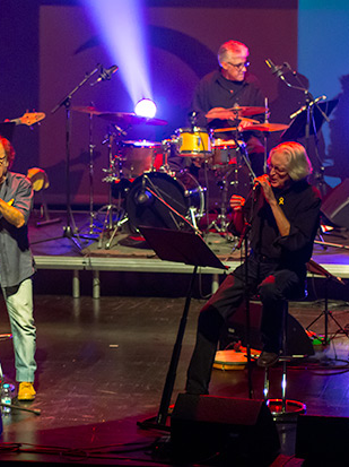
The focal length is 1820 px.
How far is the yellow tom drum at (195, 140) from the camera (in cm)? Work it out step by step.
Edges: (175, 142), (211, 142)
Actual span ≈ 35.5 cm
Apparent span = 211 − 175 = 36 px
Distance = focal length × actual span ÷ apparent span = 1820 × 35.5 ÷ 36 = 1794.7 cm
